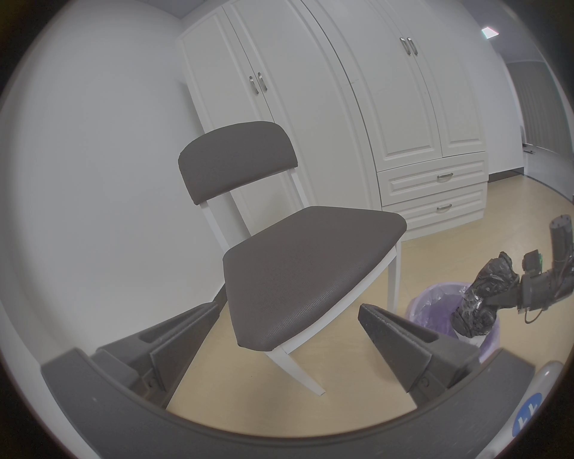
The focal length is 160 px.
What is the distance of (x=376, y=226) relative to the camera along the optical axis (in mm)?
282

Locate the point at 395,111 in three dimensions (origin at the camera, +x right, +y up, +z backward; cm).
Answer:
(50.4, 55.0, -50.9)

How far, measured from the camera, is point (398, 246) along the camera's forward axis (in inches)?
12.12

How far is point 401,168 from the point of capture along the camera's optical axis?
2.031ft

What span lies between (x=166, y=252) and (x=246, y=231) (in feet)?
2.374

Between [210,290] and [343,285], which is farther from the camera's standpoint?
[210,290]

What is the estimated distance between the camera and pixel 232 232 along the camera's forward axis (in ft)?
3.725

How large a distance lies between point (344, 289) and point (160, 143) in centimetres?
106.3

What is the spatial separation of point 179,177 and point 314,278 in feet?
3.070

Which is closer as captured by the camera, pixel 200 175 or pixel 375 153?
pixel 200 175

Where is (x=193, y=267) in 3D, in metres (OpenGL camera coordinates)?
(-0.507, -0.203, -0.751)

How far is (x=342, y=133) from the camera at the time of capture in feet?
2.034

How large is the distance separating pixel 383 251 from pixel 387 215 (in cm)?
11.7

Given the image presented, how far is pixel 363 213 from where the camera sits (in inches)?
13.94

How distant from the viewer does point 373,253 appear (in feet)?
0.748

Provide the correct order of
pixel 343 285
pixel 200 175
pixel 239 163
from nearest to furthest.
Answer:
pixel 343 285, pixel 200 175, pixel 239 163

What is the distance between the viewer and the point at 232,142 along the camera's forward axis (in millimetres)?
434

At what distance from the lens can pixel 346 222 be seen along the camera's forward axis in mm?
348

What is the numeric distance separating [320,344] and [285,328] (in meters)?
0.472

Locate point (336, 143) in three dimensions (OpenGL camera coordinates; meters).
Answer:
(0.236, 0.409, -0.649)

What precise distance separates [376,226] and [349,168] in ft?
1.689

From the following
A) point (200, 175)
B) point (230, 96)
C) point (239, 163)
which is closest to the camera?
point (200, 175)

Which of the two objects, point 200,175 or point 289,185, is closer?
point 200,175
